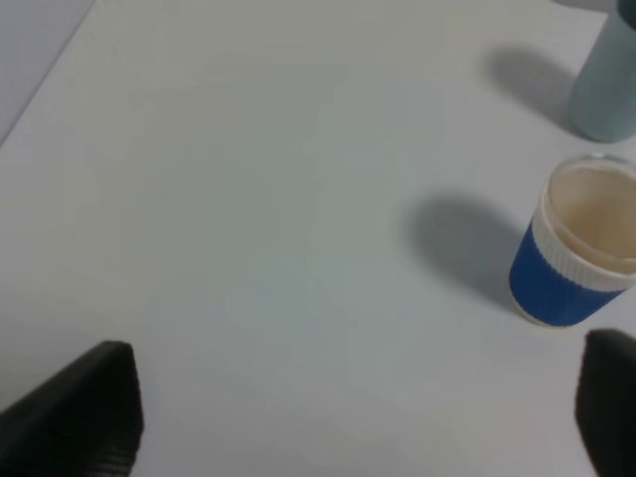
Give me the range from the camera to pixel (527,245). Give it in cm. roughly 40.6cm
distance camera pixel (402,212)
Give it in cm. roughly 49.3cm
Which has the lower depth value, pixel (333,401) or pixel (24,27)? pixel (333,401)
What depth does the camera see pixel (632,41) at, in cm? roughly 45.4cm
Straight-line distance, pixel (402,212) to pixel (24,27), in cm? roughly 38.6cm
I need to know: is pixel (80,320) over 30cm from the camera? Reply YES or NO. YES
